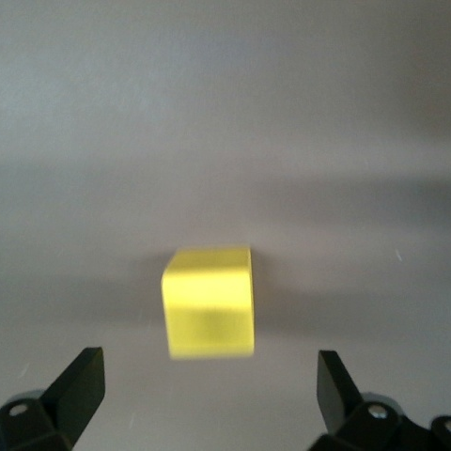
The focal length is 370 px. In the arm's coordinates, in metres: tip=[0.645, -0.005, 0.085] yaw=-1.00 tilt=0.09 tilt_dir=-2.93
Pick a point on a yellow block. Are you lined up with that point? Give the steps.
Yellow block: at (208, 302)
Going straight down, the gripper lands at: (220, 318)
Gap right in the image ~ -0.007 m
Gap up in the image ~ 0.009 m
Image right, in the arm's axes = (cos(yaw), sin(yaw)) = (cos(-1.00), sin(-1.00)) = (0.540, -0.841)
Image up, in the arm's axes = (-sin(yaw), cos(yaw)) = (0.841, 0.540)
Move = gap right * image right + gap up * image up = -0.007 * (0.540, -0.841) + 0.009 * (0.841, 0.540) = (0.004, 0.011) m
Target = tip + move = (0.645, -0.005) + (0.004, 0.011) = (0.649, 0.006) m
Distance to move = sqrt(0.004**2 + 0.011**2) = 0.012 m
Lined up (within 0.02 m)? 0.012 < 0.02, so yes
